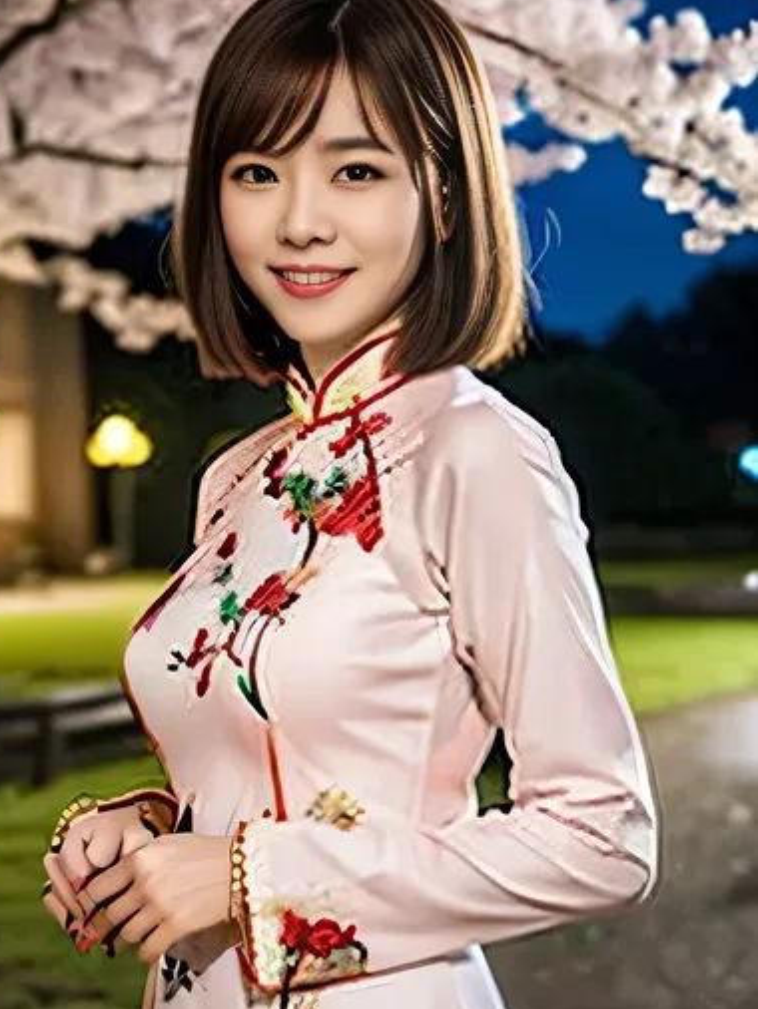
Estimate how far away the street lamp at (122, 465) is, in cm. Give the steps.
Edges: (139, 425), (113, 565)
True size: about 32.6 cm
Apparent size = sqrt((139 - 113)^2 + (565 - 425)^2) = 142 px
Focal length: about 1580 px
Depth = focal length * true size / apparent size = 1580 * 32.6 / 142 = 362.7 cm
